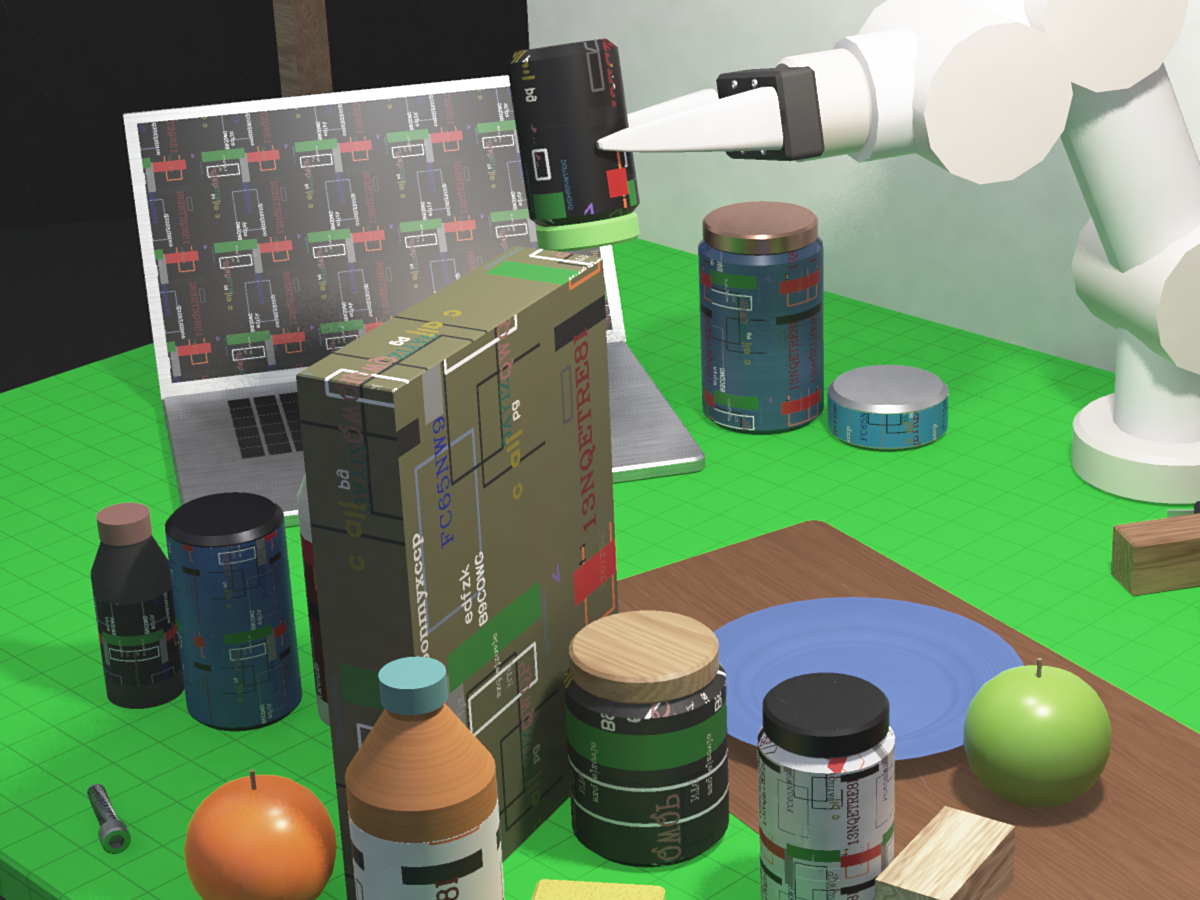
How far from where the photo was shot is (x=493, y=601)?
3.886ft

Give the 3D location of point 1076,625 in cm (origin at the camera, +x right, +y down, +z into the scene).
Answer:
(28.4, 10.4, 144.8)

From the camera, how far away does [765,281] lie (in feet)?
5.511

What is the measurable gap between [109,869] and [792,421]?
65.9 centimetres

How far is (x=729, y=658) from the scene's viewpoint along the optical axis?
55.22 inches

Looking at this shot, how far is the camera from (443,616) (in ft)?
3.754

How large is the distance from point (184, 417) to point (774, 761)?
30.08 inches

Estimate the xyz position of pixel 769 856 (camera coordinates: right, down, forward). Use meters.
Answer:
(0.081, 0.195, 1.164)

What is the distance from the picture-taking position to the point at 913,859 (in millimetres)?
1166

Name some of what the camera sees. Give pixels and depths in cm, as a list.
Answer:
- bottle (135,610): 137.7 cm

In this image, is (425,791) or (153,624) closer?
(425,791)

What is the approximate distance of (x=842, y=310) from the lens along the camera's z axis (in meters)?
1.959

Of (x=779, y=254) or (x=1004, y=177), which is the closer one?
(x=1004, y=177)

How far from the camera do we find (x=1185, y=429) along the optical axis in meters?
1.597

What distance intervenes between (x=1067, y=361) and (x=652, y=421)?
0.336 metres

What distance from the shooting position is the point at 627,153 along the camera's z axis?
1403 mm

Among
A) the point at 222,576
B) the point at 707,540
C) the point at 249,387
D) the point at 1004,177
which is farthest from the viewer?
the point at 249,387

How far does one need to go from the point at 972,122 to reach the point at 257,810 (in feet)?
1.948
